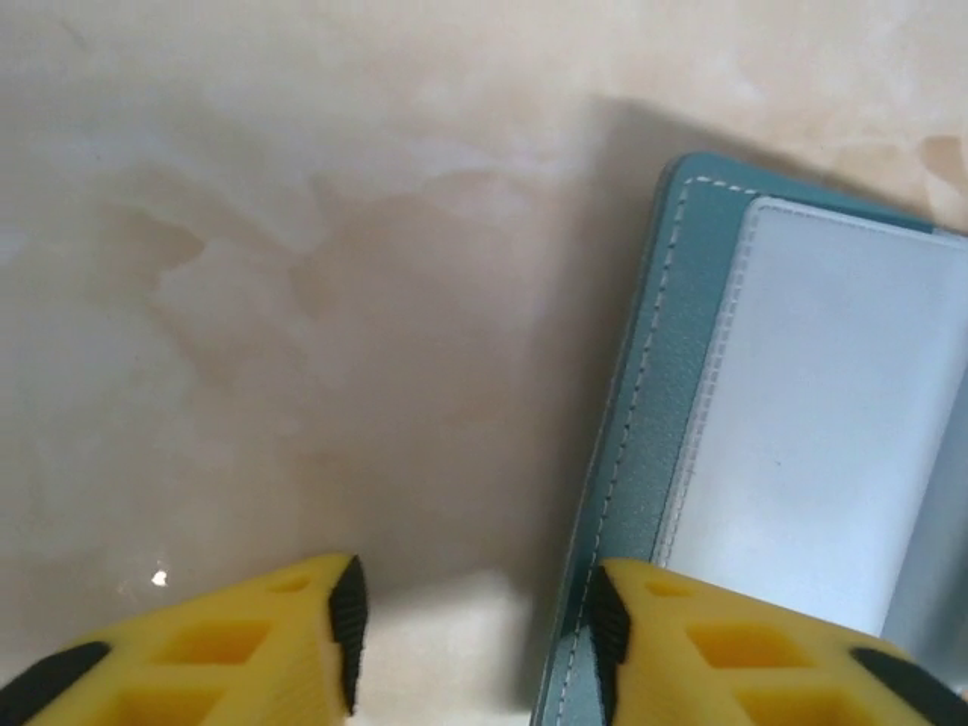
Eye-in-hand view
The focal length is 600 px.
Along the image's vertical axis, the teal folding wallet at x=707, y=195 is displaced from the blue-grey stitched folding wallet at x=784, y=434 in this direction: up.
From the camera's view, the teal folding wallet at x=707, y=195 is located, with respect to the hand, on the right.
